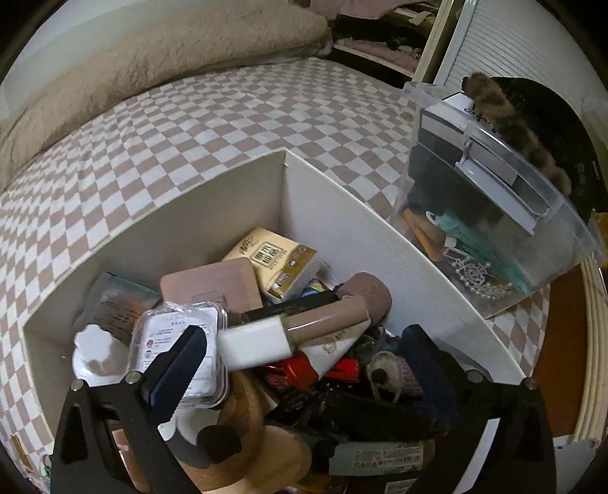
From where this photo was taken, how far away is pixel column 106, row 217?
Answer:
24.3cm
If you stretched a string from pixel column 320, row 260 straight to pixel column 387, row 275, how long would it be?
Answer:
7.4cm
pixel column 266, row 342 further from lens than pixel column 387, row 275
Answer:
no
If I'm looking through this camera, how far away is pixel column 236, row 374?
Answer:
11.6cm
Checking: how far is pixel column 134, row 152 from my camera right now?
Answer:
31.5cm
